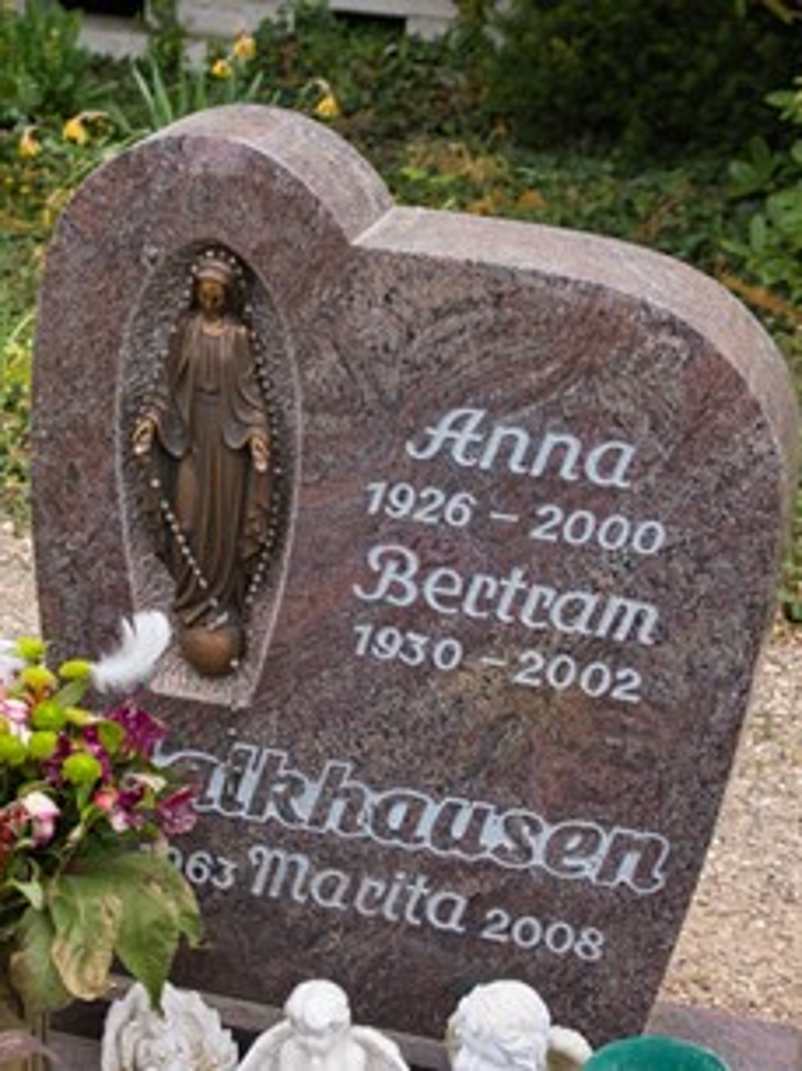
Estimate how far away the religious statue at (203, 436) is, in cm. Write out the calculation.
Endpoints: (192, 261), (238, 667)
Real span ≈ 36.2 cm
Span in pixels = √((238 − 192)² + (667 − 261)²) = 409 px
Focal length ≈ 2330 px
Distance = focal length × real span / span in pixels = 2330 × 36.2 / 409 = 206.2 cm
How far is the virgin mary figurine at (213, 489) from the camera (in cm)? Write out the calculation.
Endpoints: (192, 261), (238, 667)
Real span ≈ 36.2 cm
Span in pixels = √((238 − 192)² + (667 − 261)²) = 409 px
Distance = focal length × real span / span in pixels = 2330 × 36.2 / 409 = 206.2 cm
